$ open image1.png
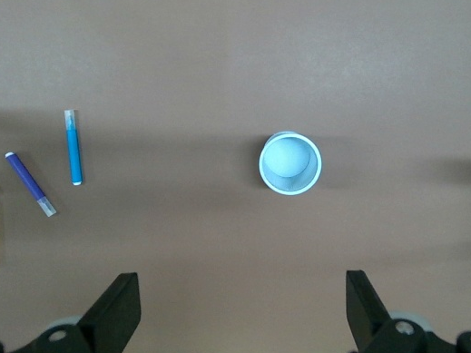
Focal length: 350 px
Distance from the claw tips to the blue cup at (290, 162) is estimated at 17.2 inches.
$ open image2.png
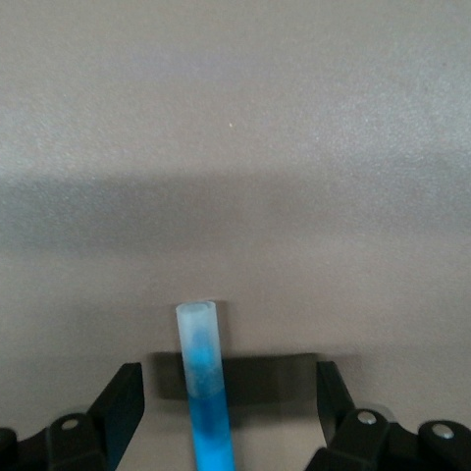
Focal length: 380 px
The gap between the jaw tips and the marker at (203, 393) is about 0.7 inches.
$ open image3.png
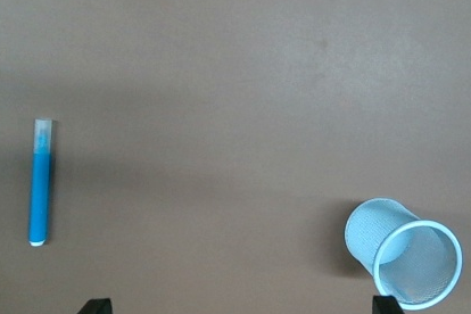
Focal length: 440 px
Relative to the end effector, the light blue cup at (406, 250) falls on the right.
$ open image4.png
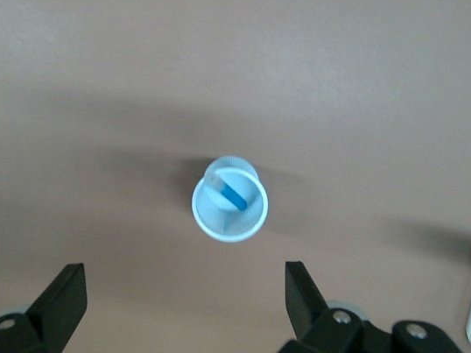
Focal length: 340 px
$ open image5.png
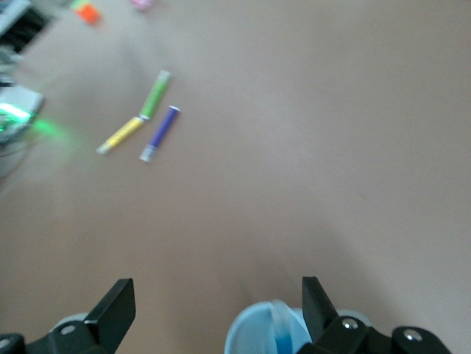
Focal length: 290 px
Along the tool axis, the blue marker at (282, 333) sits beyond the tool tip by 3.5 inches.
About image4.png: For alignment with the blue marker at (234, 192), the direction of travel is right.
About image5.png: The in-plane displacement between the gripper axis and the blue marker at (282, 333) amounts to 2.1 inches to the right and 3.8 inches down.
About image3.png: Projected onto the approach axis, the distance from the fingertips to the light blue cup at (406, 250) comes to 13.3 inches.
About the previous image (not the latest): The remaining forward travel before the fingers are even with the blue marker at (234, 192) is 12.3 inches.
